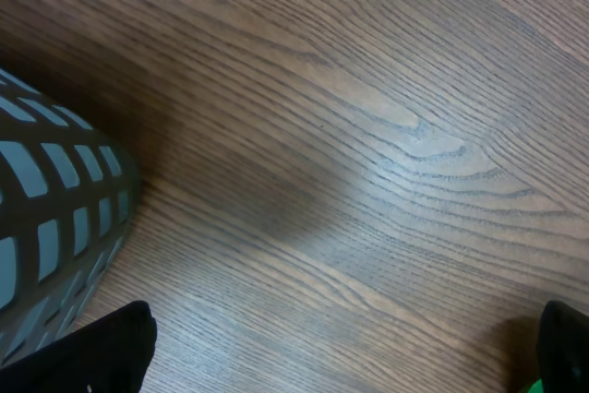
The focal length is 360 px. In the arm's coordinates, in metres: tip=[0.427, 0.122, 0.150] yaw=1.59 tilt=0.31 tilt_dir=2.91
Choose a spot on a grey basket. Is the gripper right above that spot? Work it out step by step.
Grey basket: at (58, 178)
Going straight down, the gripper lands at: (308, 210)
Error right in the picture ~ -0.096 m
Error up in the picture ~ 0.034 m
Picture right, in the arm's axes = (cos(yaw), sin(yaw)) = (cos(1.59), sin(1.59)) = (-0.019, 1.000)
Picture up, in the arm's axes = (-sin(yaw), cos(yaw)) = (-1.000, -0.019)
Move = error right * picture right + error up * picture up = -0.096 * (-0.019, 1.000) + 0.034 * (-1.000, -0.019) = (-0.032, -0.097) m
New position = tip + move = (0.427, 0.122) + (-0.032, -0.097) = (0.395, 0.025) m
Distance to move = sqrt((-0.032)**2 + (-0.097)**2) = 0.102 m
Lined up (within 0.02 m)? 0.102 >= 0.02, so no
